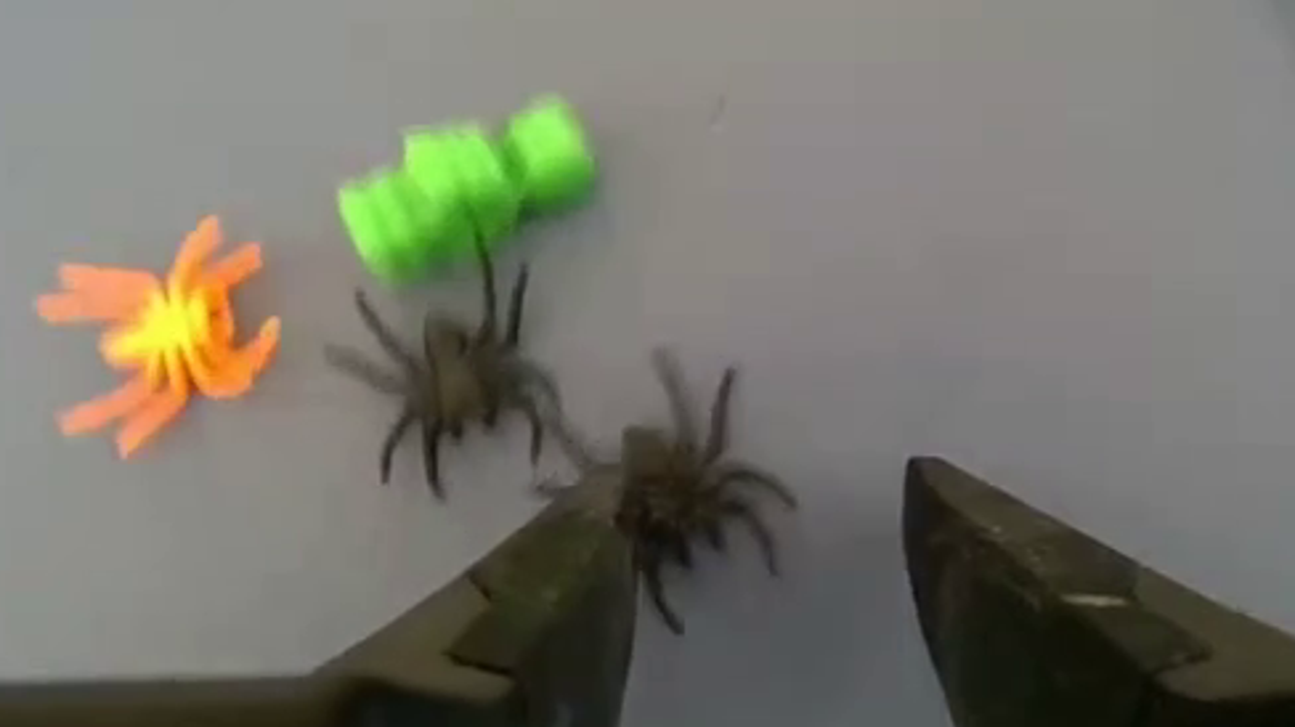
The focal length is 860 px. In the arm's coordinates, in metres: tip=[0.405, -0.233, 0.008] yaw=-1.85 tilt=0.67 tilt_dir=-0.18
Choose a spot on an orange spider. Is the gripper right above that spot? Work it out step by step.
Orange spider: pixel (168, 338)
Going straight down, the gripper lands at: (764, 523)
Offset right in the image ≈ -0.087 m
Offset up in the image ≈ 0.026 m
Image right, in the arm's axes = (cos(yaw), sin(yaw)) = (cos(-1.85), sin(-1.85)) = (-0.276, -0.961)
Image up, in the arm's axes = (-sin(yaw), cos(yaw)) = (0.961, -0.276)
Move = offset right · image right + offset up · image up = -0.087 · (-0.276, -0.961) + 0.026 · (0.961, -0.276) = (0.049, 0.076) m
Target = tip + move = (0.405, -0.233) + (0.049, 0.076) = (0.454, -0.157) m
Length of the move = √(0.049² + 0.076²) = 0.090 m
Lined up (within 0.02 m)? 0.090 ≥ 0.02, so no
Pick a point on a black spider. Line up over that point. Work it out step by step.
Black spider: pixel (468, 380)
Going straight down, the gripper lands at: (764, 523)
Offset right in the image ≈ -0.042 m
Offset up in the image ≈ 0.021 m
Image right, in the arm's axes = (cos(yaw), sin(yaw)) = (cos(-1.85), sin(-1.85)) = (-0.276, -0.961)
Image up, in the arm's axes = (-sin(yaw), cos(yaw)) = (0.961, -0.276)
Move = offset right · image right + offset up · image up = -0.042 · (-0.276, -0.961) + 0.021 · (0.961, -0.276) = (0.032, 0.035) m
Target = tip + move = (0.405, -0.233) + (0.032, 0.035) = (0.437, -0.198) m
Length of the move = √(0.032² + 0.035²) = 0.047 m
Lined up before the move (within 0.02 m)? 0.047 ≥ 0.02, so no
